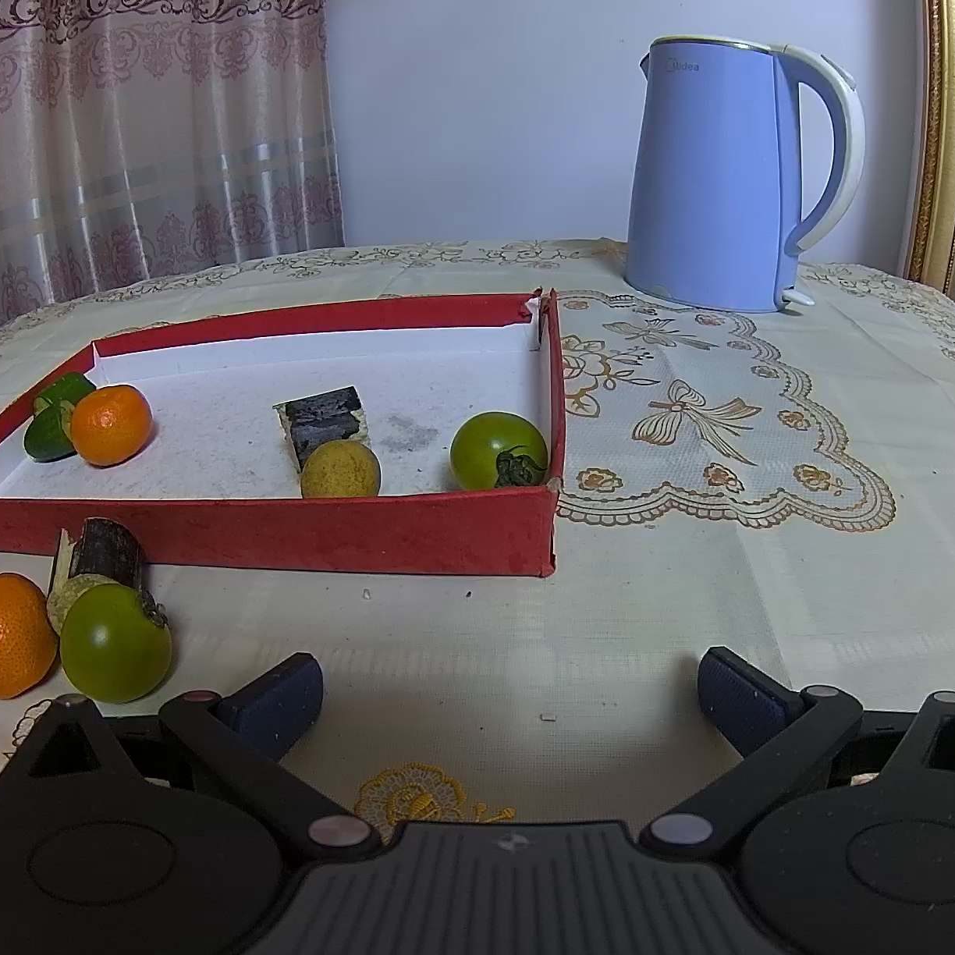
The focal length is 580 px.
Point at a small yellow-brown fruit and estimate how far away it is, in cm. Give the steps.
Location: (340, 471)
Edge pixels: (301, 470), (379, 467)
Apparent size = √((379 - 301)² + (470 - 467)²) = 78 px
True size ≈ 2.8 cm
Depth = focal length · true size / apparent size = 580 · 2.8 / 78 = 20.8 cm
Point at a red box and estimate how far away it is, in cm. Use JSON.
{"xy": [243, 538], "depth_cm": 17.6}
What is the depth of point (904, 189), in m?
0.670
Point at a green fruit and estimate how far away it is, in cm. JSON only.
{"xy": [498, 452], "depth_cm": 19.6}
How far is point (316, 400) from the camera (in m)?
0.216
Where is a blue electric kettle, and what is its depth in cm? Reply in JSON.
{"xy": [735, 175], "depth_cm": 36.4}
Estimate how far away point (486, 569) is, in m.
0.183
